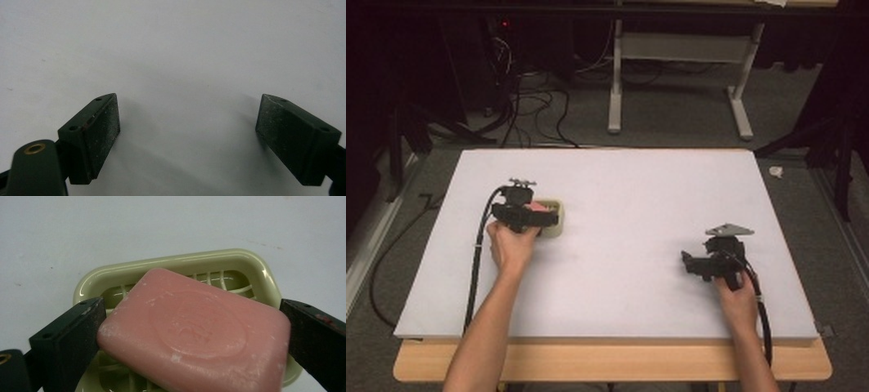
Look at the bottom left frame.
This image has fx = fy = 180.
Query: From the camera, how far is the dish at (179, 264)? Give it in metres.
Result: 0.113 metres
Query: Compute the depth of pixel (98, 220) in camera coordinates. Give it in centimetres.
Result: 16.5 centimetres
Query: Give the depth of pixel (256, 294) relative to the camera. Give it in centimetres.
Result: 11.5 centimetres
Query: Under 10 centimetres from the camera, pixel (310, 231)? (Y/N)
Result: N
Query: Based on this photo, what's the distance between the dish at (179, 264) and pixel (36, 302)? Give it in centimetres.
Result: 11.3 centimetres
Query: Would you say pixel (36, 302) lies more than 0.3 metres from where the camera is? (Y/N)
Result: N
